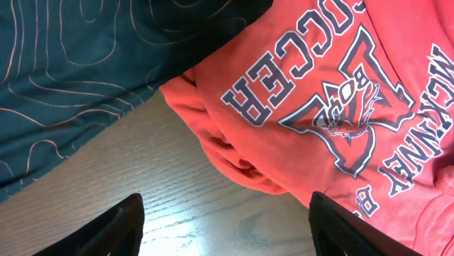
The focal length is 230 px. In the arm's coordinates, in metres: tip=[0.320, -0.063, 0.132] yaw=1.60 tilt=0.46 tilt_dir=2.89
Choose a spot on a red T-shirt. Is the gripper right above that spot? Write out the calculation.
Red T-shirt: at (314, 107)
Spot straight below the gripper: (206, 162)
Gap right in the picture ≈ 0.117 m
Gap up in the picture ≈ 0.059 m
Picture right, in the arm's axes = (cos(yaw), sin(yaw)) = (cos(1.60), sin(1.60)) = (-0.029, 1.000)
Picture up, in the arm's axes = (-sin(yaw), cos(yaw)) = (-1.000, -0.029)
Move = gap right × picture right + gap up × picture up = 0.117 × (-0.029, 1.000) + 0.059 × (-1.000, -0.029) = (-0.062, 0.115) m
Target = tip + move = (0.320, -0.063) + (-0.062, 0.115) = (0.258, 0.052) m
Distance to move = √((-0.062)² + 0.115²) = 0.131 m
Lined up (within 0.02 m)? 0.131 ≥ 0.02, so no
